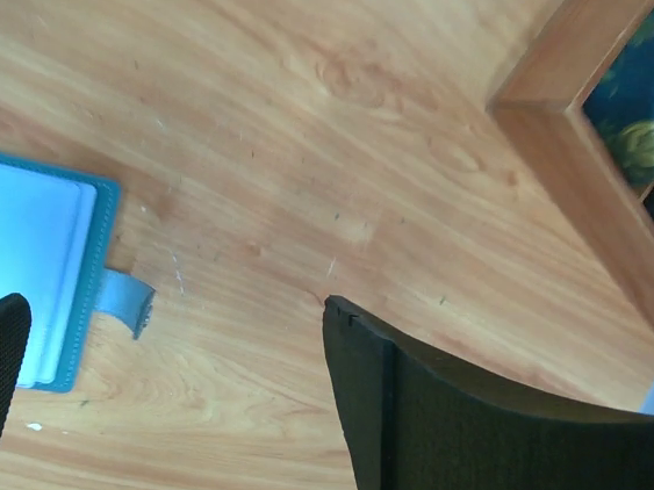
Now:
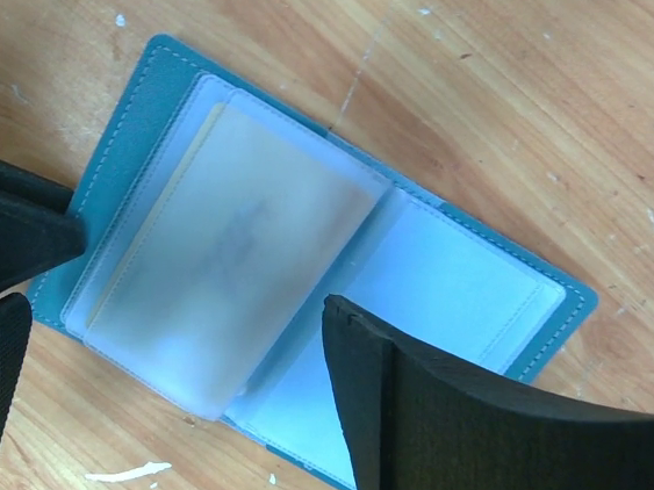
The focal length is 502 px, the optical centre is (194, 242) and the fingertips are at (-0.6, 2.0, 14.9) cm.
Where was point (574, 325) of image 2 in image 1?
[113, 208]
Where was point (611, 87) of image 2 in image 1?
[98, 47]
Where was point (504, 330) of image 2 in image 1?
[71, 226]
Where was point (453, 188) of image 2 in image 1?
[26, 140]
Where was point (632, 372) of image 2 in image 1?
[194, 226]
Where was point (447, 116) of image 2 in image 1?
[0, 91]
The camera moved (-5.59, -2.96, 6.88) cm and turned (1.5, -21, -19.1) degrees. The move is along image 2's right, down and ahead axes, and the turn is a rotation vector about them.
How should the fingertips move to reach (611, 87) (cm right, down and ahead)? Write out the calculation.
In image 1: (98, 47)
Lens distortion: small
Without the rotation = (98, 47) rotated by (-1.5, 21, 19.1) degrees = (349, 68)
Shift in x = 349 - 611 = -262 px
Pixels from centre = 349 - 194 = 155 px
Depth = (focal length * move right - pixels from centre * move ahead) / shift = (502 * (-5.59) - 155 * 6.88) / (-262) = (-2806.18 - 1066.4) / (-262) = -3872.58 / (-262) = 14.8 cm
Right of the camera: about 12.5 cm
Down from the camera: about -4.6 cm
From the fingertips = (right, down, depth) - fingertips = (12.5, -4.6, 14.8) - (-0.6, 2.0, 14.9) = (13.1, -6.6, -0.1) cm
Would the fingertips close on that exact spot? no
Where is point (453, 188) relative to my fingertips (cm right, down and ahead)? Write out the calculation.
In image 1: (26, 140)
Lens distortion: small
Without the rotation = (26, 140) rotated by (-1.5, 21, 19.1) degrees = (251, 140)
Shift in x = 251 - 453 = -202 px
Pixels from centre = 251 - 194 = 57 px
Depth = (focal length * move right - pixels from centre * move ahead) / shift = (502 * (-5.59) - 57 * 6.88) / (-202) = (-2806.18 - 392.16) / (-202) = -3198.34 / (-202) = 15.8 cm
Right of the camera = (x - centre x) * depth / focal length = (453 - 194) * 15.8 / 502 = 8.2 cm
Down from the camera = (y - centre y) * depth / focal length = (188 - 242) * 15.8 / 502 = -1.7 cm
From the fingertips = (right, down, depth) - fingertips = (8.2, -1.7, 15.8) - (-0.6, 2.0, 14.9) = (8.8, -3.7, 0.9) cm
Would the fingertips close on that exact spot? no
